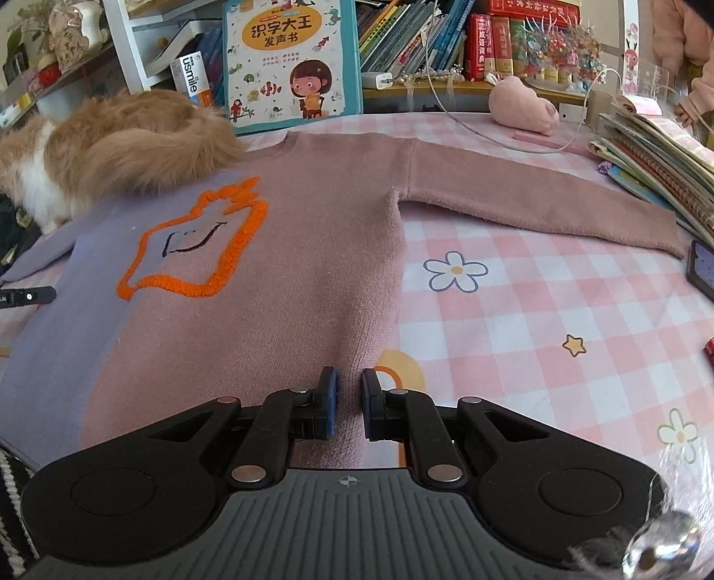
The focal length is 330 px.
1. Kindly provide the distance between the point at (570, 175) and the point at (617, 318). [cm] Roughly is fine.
19
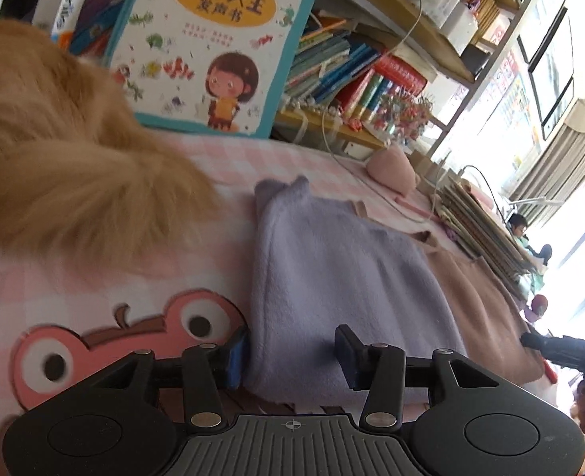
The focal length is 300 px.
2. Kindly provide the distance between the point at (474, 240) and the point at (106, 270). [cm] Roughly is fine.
59
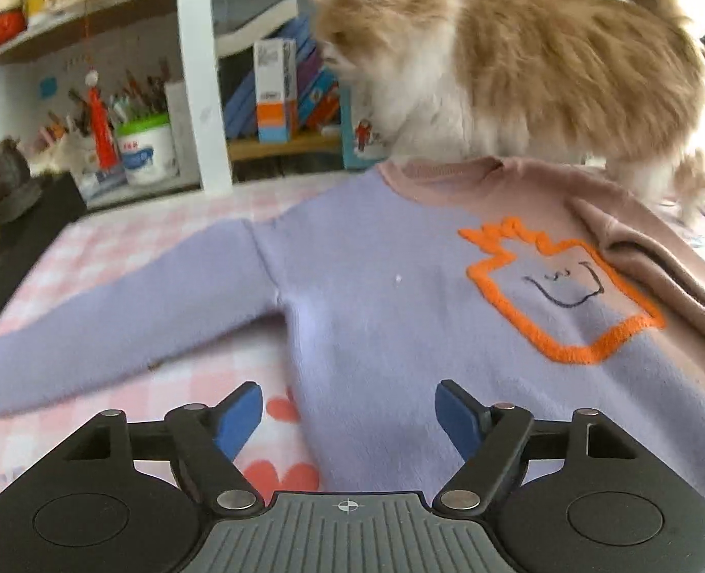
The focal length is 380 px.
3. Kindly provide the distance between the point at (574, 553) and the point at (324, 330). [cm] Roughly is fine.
18
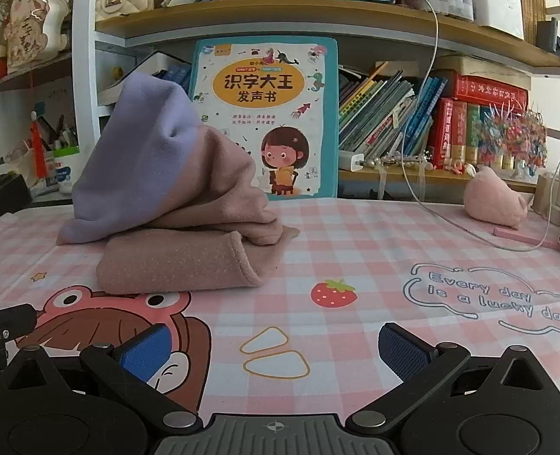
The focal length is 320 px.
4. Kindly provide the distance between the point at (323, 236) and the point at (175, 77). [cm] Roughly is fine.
41
